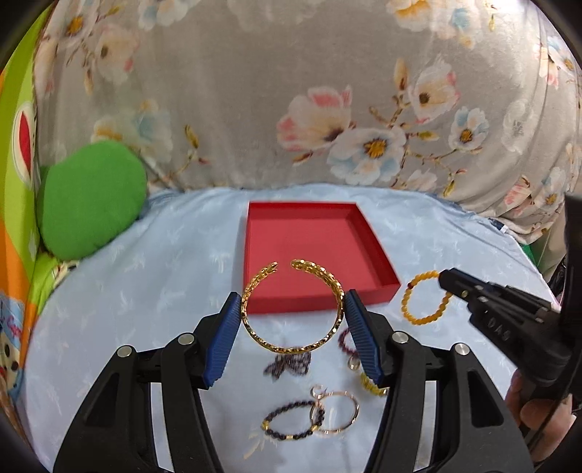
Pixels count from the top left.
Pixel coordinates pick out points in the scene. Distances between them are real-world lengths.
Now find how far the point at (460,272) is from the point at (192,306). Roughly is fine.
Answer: About 35 cm
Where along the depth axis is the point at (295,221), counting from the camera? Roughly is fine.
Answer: About 50 cm
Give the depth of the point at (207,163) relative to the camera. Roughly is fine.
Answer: About 54 cm
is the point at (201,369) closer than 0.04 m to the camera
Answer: No
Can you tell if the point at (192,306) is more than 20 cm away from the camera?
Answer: Yes
